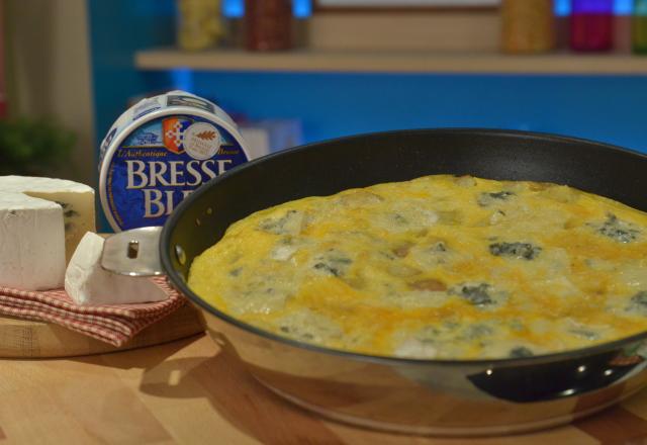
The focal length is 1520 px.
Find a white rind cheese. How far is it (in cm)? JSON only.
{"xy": [103, 280], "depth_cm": 110.8}
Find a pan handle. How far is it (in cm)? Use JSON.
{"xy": [133, 253], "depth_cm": 102.1}
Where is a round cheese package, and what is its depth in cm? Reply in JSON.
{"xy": [164, 156], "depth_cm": 124.3}
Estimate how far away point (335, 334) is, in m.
0.963
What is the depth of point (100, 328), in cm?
108.0
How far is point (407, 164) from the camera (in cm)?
122.8
